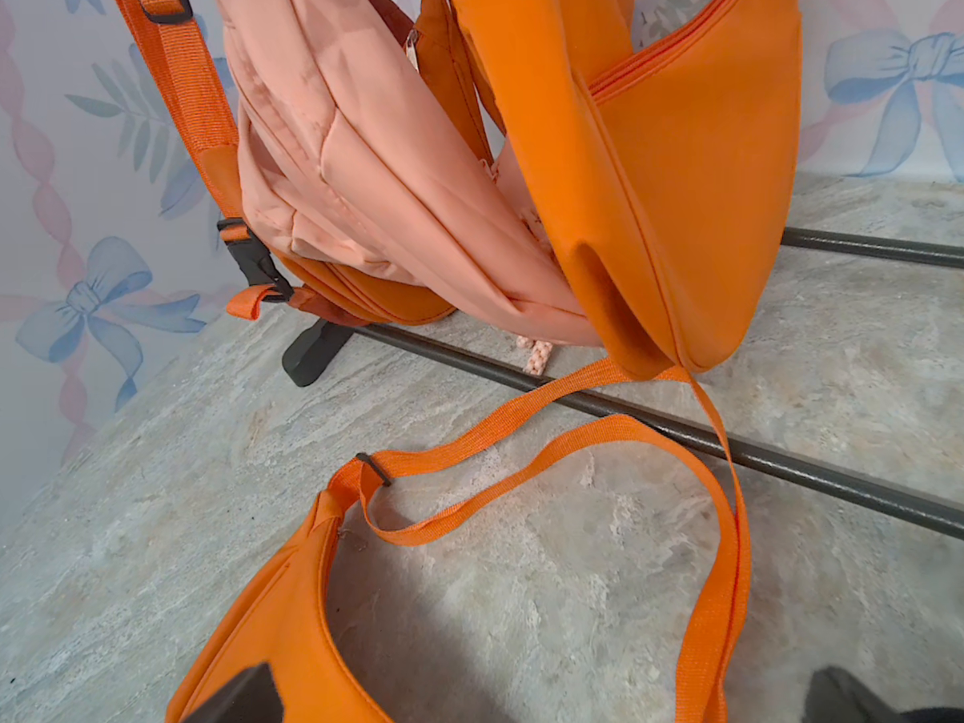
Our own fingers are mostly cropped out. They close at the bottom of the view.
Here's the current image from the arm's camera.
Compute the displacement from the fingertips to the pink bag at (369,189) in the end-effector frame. left by 81 millimeters; up by 57 millimeters; forward by 184 millimeters
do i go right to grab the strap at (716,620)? yep
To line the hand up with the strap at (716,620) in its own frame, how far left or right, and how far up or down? right by 79 millimeters; down by 123 millimeters
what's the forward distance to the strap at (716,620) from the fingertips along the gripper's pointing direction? 127 millimeters
